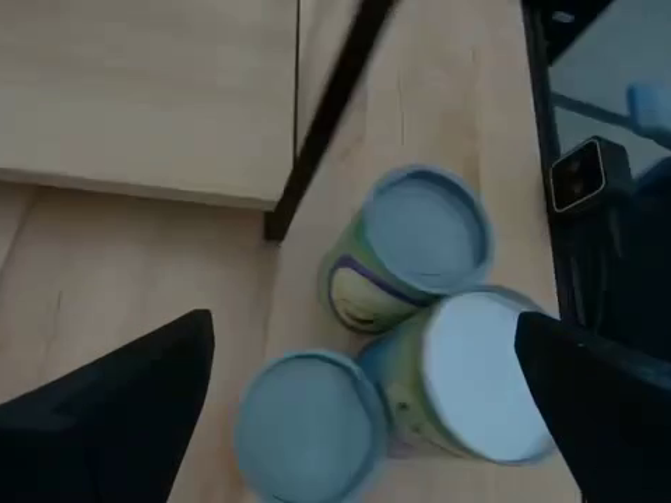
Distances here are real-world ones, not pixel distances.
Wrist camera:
The vector from the point at (23, 73) to the point at (512, 390) has a length of 27.2 centimetres.
Measured from the camera, the point at (243, 224) is 27.6 centimetres away.
The point at (326, 419) is at a depth of 19.5 centimetres.
The camera depth at the point at (667, 329) is 32.3 centimetres.
The point at (260, 84) sits 26.2 centimetres from the camera.
Taking depth into account, the point at (667, 329) and the point at (243, 224) are 30.6 centimetres apart.
